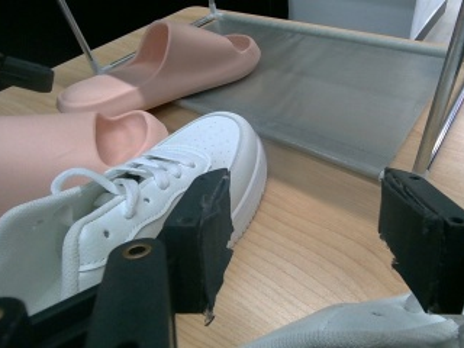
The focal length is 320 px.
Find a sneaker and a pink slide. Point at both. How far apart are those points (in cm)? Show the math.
Sneaker: at (52, 239), depth ~ 17.6 cm
Pink slide: at (189, 60), depth ~ 38.2 cm
Gap in the image plane ~ 17.7 cm
Depth gap = 38.2 - 17.6 = 20.6 cm
Straight-line distance = sqrt(gap in the image plane**2 + depth gap**2) = sqrt(17.7**2 + 20.6**2) = 27.2 cm
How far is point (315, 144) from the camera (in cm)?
31.8
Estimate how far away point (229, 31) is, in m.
0.55
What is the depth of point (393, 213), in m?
0.09
